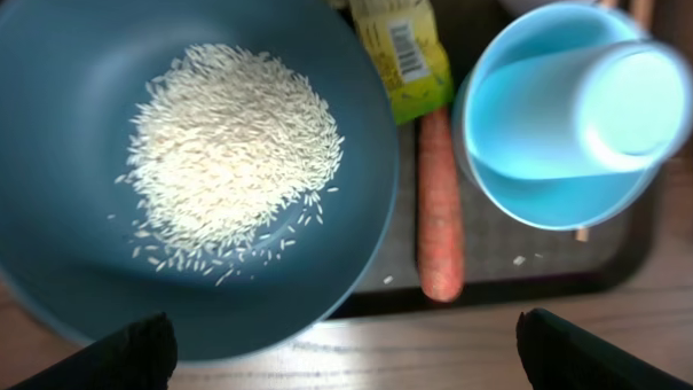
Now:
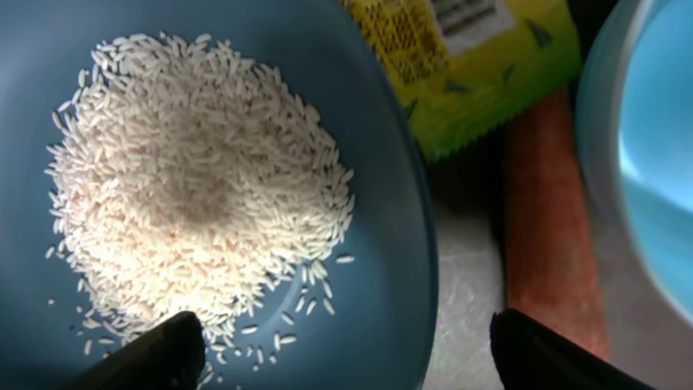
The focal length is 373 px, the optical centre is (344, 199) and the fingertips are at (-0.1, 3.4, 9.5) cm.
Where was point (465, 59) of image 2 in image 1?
[410, 85]
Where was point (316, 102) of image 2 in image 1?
[327, 98]
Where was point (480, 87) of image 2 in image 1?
[415, 97]
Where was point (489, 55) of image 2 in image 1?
[419, 85]
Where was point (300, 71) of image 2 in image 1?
[320, 81]
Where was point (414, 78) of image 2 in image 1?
[390, 89]
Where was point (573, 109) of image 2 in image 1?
[450, 115]
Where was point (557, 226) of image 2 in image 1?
[442, 169]
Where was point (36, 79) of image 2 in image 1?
[140, 60]
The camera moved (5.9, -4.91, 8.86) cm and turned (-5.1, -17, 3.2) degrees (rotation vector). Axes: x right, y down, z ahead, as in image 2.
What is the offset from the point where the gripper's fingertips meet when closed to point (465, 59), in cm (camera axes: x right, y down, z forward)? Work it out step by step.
Match in image 1: (410, 85)
Lens distortion: small
Corrected for the turn = (410, 85) rotated by (5.1, 17, -3.2) degrees = (530, 26)
Parallax in x = 530 - 465 = 65 px
Pixels from centre = 530 - 344 = 186 px
Depth = (focal length * move right - pixels from centre * move ahead) / parallax = (373 * 5.9 - 186 * 8.86) / 65 = (2200.7 - 1647.96) / 65 = 552.74 / 65 = 8.5 cm
Right of the camera = (x - centre x) * depth / focal length = (465 - 344) * 8.5 / 373 = 2.8 cm
Down from the camera = (y - centre y) * depth / focal length = (59 - 199) * 8.5 / 373 = -3.2 cm
Offset = (right, down, depth) - fingertips = (2.8, -3.2, 8.5) - (-0.1, 3.4, 9.5) = (2.9, -6.6, -1.0) cm
Would closing now pinch that exact spot? no
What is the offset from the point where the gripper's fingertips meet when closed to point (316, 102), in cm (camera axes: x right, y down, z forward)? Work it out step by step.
Match in image 1: (327, 98)
Lens distortion: small
Corrected for the turn = (327, 98) rotated by (5.1, 17, -3.2) degrees = (434, 56)
Parallax in x = 434 - 316 = 118 px
Pixels from centre = 434 - 344 = 90 px
Depth = (focal length * move right - pixels from centre * move ahead) / parallax = (373 * 5.9 - 90 * 8.86) / 118 = (2200.7 - 797.4) / 118 = 1403.3 / 118 = 11.9 cm
Right of the camera = (x - centre x) * depth / focal length = (316 - 344) * 11.9 / 373 = -0.9 cm
Down from the camera = (y - centre y) * depth / focal length = (102 - 199) * 11.9 / 373 = -3.1 cm
Offset = (right, down, depth) - fingertips = (-0.9, -3.1, 11.9) - (-0.1, 3.4, 9.5) = (-0.8, -6.5, 2.4) cm
Would closing now pinch that exact spot? no
